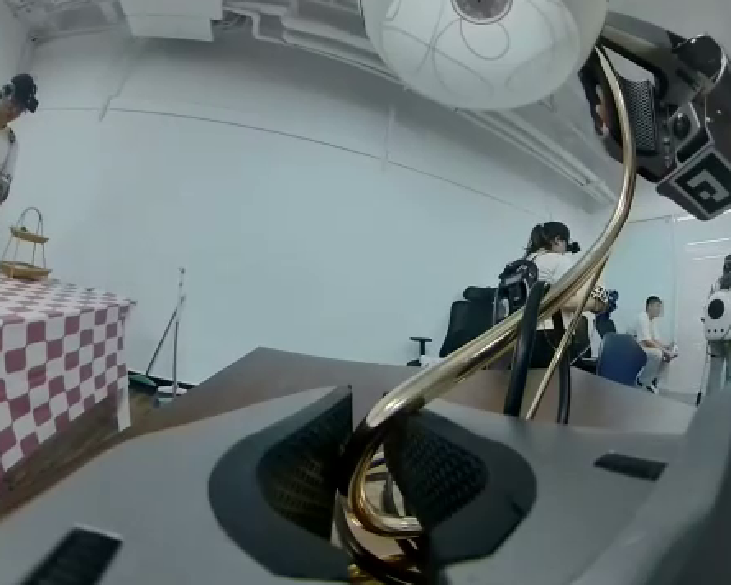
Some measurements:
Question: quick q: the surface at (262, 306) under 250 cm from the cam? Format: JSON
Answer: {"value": true}

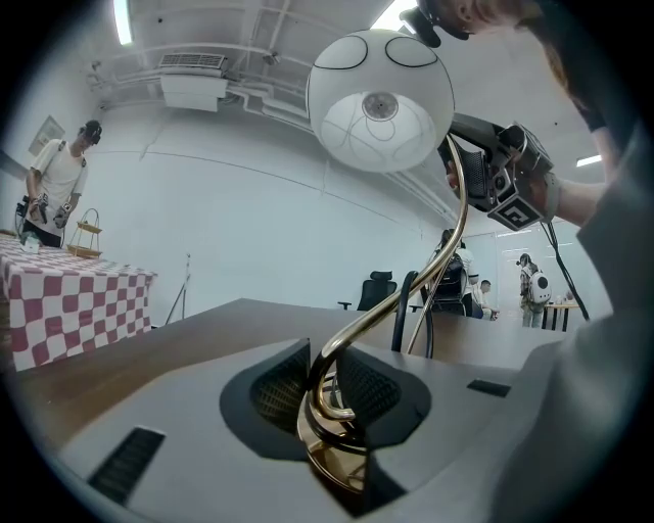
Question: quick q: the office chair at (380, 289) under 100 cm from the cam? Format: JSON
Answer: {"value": false}

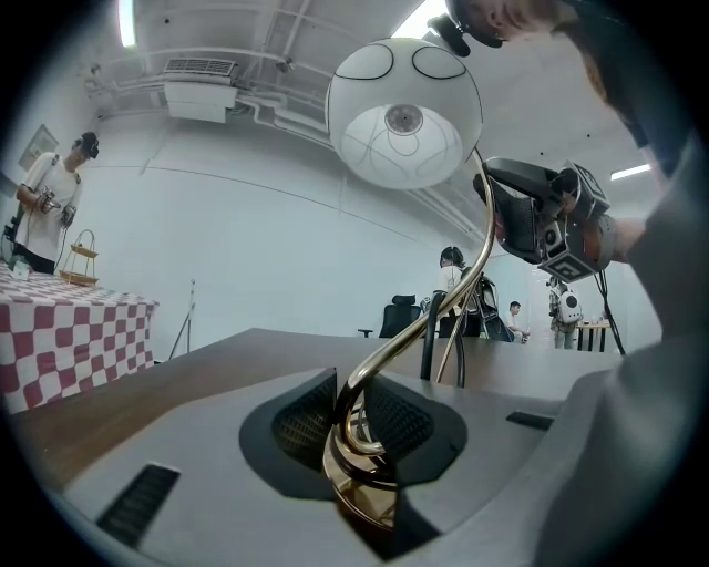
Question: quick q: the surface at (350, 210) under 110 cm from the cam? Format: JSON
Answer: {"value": false}

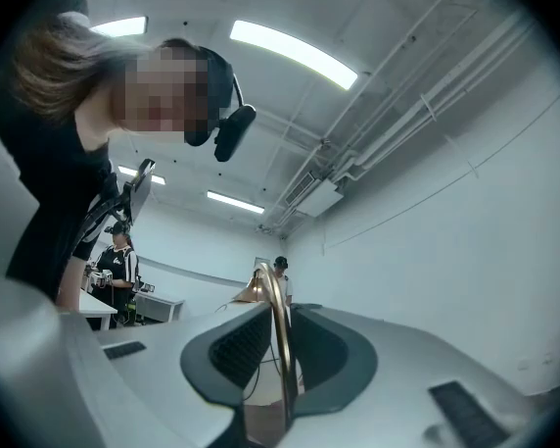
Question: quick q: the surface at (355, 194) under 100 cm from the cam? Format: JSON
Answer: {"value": false}

